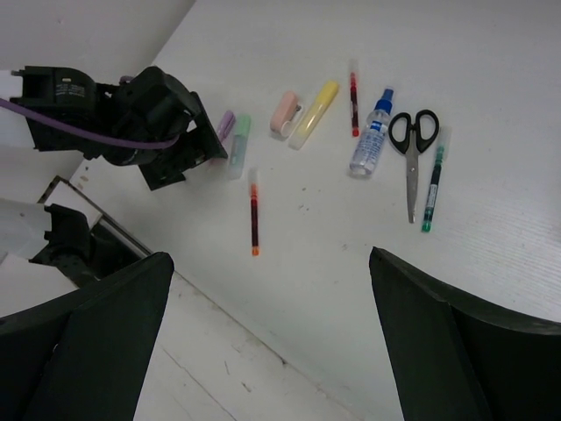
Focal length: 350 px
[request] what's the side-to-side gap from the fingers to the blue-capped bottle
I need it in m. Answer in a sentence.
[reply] Lining my fingers up with the blue-capped bottle takes a sideways move of 0.120 metres right.
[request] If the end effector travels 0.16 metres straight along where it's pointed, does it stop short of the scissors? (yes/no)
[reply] Yes
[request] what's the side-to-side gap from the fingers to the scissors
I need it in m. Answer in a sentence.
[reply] For the fingers to line up with the scissors, the hand should shift 0.180 metres right.
